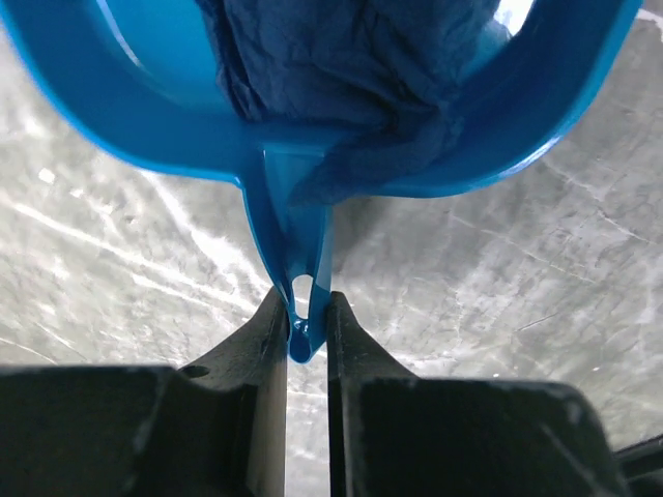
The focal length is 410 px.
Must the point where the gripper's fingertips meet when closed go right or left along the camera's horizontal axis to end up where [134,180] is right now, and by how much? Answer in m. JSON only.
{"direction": "left", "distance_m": 0.060}

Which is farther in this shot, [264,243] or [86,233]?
[86,233]

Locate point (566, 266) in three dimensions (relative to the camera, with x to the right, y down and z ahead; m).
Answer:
(0.084, 0.005, 0.143)

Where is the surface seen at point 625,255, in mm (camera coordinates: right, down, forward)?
(100, 1, 137)

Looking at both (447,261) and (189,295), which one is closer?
(447,261)

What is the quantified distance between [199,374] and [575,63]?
0.09 metres

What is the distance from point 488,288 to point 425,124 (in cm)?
8.5

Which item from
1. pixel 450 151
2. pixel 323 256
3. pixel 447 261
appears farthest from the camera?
pixel 447 261

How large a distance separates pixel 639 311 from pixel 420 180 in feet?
0.42

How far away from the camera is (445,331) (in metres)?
0.18

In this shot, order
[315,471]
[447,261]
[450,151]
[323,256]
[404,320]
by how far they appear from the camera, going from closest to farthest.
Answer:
1. [450,151]
2. [323,256]
3. [447,261]
4. [404,320]
5. [315,471]

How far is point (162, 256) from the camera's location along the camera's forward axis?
0.530 feet

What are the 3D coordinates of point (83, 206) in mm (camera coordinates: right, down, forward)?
(-90, -16, 146)

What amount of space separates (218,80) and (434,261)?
9.4 cm

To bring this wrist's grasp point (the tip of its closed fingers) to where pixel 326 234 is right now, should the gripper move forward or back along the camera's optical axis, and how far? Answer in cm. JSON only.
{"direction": "back", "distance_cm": 3.5}

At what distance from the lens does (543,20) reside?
84 millimetres

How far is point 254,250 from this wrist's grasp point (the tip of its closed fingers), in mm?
29

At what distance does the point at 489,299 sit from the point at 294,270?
84mm

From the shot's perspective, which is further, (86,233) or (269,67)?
(86,233)

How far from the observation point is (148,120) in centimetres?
10.1

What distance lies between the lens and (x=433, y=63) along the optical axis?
9.1cm

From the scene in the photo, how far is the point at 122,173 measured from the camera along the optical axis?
0.437 feet

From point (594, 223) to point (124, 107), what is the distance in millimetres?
141

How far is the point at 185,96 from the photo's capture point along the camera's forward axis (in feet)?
0.36

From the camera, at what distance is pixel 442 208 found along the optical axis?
0.13 m

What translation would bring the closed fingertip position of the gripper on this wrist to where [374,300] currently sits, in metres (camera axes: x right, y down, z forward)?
(0.024, 0.003, 0.019)

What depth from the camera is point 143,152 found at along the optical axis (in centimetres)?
9.4
